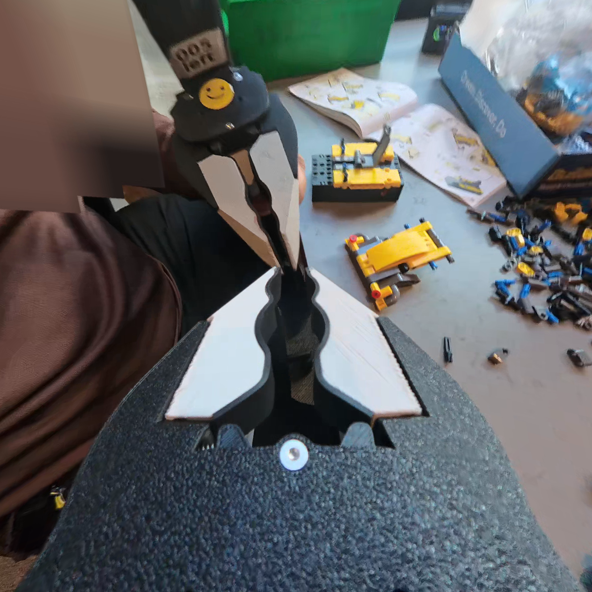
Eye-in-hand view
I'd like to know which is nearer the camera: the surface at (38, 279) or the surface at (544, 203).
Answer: surface at (38, 279)
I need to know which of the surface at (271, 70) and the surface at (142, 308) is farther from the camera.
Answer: surface at (271, 70)
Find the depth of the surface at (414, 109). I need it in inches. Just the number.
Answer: 15.5
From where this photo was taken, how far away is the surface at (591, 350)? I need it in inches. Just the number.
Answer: 8.4
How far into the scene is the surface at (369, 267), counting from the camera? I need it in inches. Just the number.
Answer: 9.4
